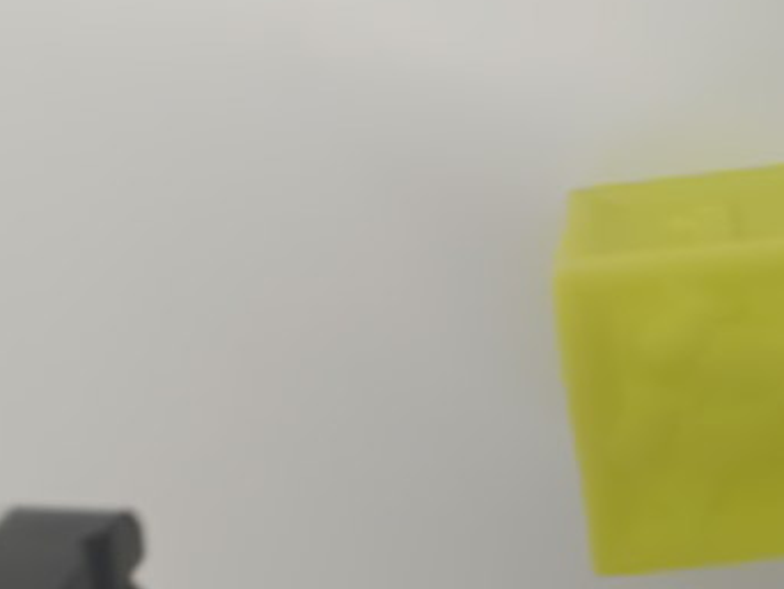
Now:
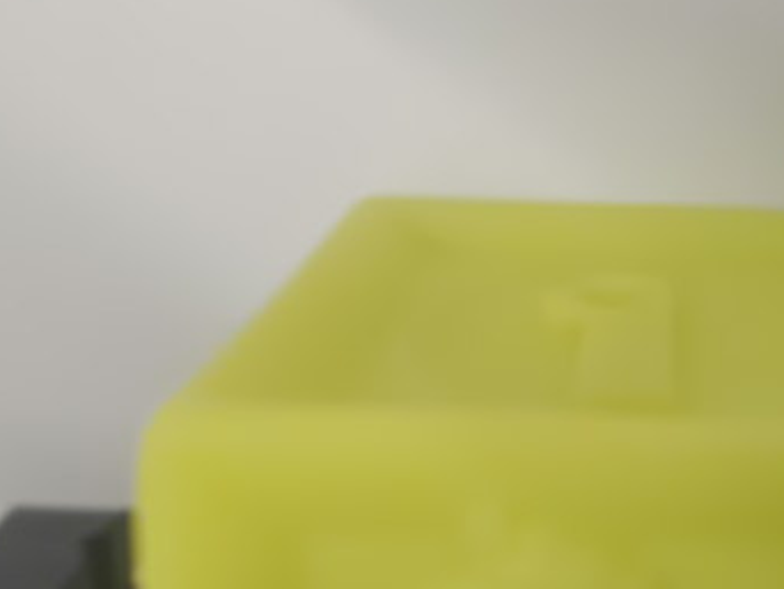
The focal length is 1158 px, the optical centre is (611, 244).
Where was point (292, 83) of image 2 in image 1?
[536, 136]
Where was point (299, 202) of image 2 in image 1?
[544, 193]
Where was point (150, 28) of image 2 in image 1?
[466, 120]
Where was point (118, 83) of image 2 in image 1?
[453, 148]
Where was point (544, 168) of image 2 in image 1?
[662, 158]
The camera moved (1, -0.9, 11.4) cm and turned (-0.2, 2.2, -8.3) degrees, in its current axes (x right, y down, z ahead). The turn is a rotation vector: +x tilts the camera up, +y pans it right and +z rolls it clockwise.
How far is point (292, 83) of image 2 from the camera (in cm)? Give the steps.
Same point in image 1: (536, 136)
Lens distortion: small
With the camera's turn undone = (536, 136) rotated by (0.2, -2.2, 8.3) degrees = (508, 119)
Parallax in x = 508 - 292 = 216 px
Pixels from centre = 508 - 611 = -103 px
Depth = (focal length * move right - pixels from centre * move ahead) / parallax = (1158 * 1 - (-103) * 11.4) / 216 = (1158 - (-1174.2)) / 216 = 2332.2 / 216 = 10.8 cm
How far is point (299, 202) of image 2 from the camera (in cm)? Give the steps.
Same point in image 1: (544, 193)
Lens distortion: small
With the camera's turn undone = (544, 193) rotated by (0.2, -2.2, 8.3) degrees = (508, 176)
Parallax in x = 508 - 299 = 209 px
Pixels from centre = 508 - 611 = -103 px
Depth = (focal length * move right - pixels from centre * move ahead) / parallax = (1158 * 1 - (-103) * 11.4) / 209 = (1158 - (-1174.2)) / 209 = 2332.2 / 209 = 11.2 cm
